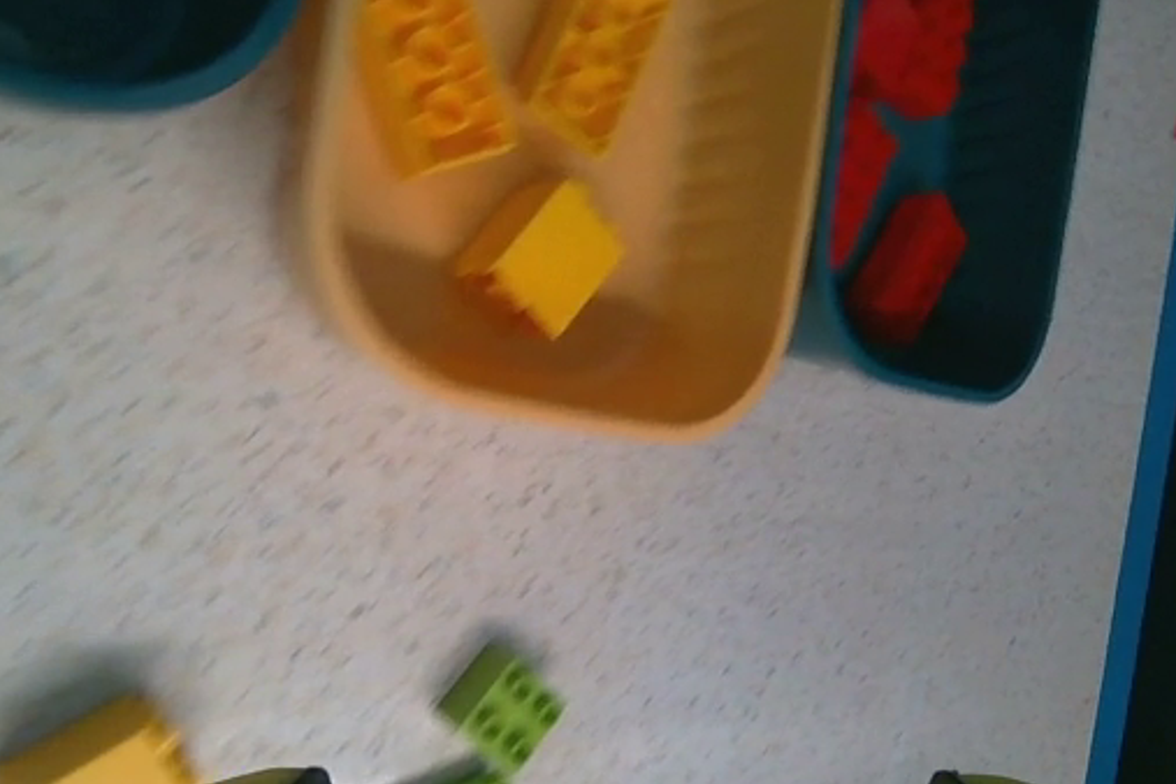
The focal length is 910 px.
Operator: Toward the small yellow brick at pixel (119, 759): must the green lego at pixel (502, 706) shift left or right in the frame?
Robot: left
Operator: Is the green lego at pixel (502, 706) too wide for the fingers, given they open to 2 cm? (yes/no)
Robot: yes
